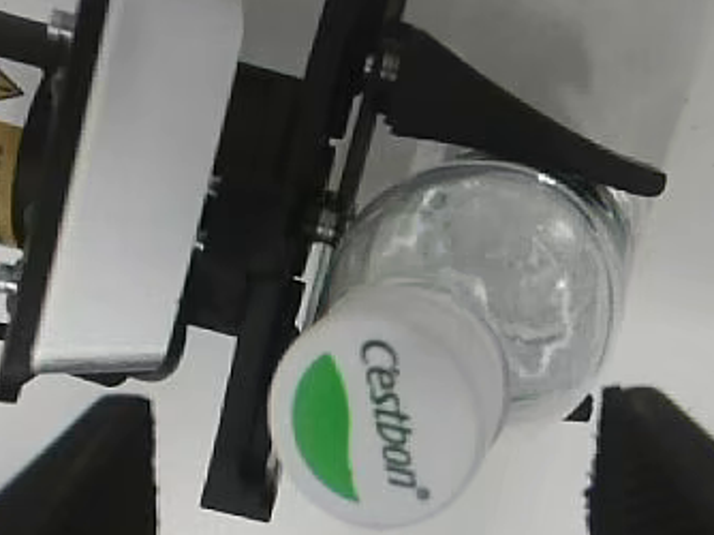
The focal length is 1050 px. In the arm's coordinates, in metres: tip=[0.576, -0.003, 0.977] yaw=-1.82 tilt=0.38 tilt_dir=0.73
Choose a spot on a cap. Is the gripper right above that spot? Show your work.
Cap: at (379, 407)
Where the gripper would land: (424, 401)
Error right in the image ≈ -0.007 m
Error up in the image ≈ -0.001 m
Image right, in the arm's axes = (cos(yaw), sin(yaw)) = (cos(-1.82), sin(-1.82)) = (-0.247, -0.969)
Image up, in the arm's axes = (-sin(yaw), cos(yaw)) = (0.969, -0.247)
Move = error right × image right + error up × image up = -0.007 × (-0.247, -0.969) + (-0.001) × (0.969, -0.247) = (0.001, 0.007) m
New position = tip + move = (0.576, -0.003) + (0.001, 0.007) = (0.577, 0.004) m
Length of the move = √(0.001² + 0.007²) = 0.007 m
Lined up (within 0.02 m)? 0.007 < 0.02, so yes
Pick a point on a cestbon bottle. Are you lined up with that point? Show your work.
Cestbon bottle: at (522, 277)
Where the gripper would land: (424, 401)
Error right in the image ≈ 0.002 m
Error up in the image ≈ 0.003 m
Image right, in the arm's axes = (cos(yaw), sin(yaw)) = (cos(-1.82), sin(-1.82)) = (-0.247, -0.969)
Image up, in the arm's axes = (-sin(yaw), cos(yaw)) = (0.969, -0.247)
Move = error right × image right + error up × image up = 0.002 × (-0.247, -0.969) + 0.003 × (0.969, -0.247) = (0.002, -0.003) m
New position = tip + move = (0.576, -0.003) + (0.002, -0.003) = (0.578, -0.006) m
Length of the move = √(0.002² + (-0.003)²) = 0.004 m
Lined up (within 0.02 m)? 0.004 < 0.02, so yes
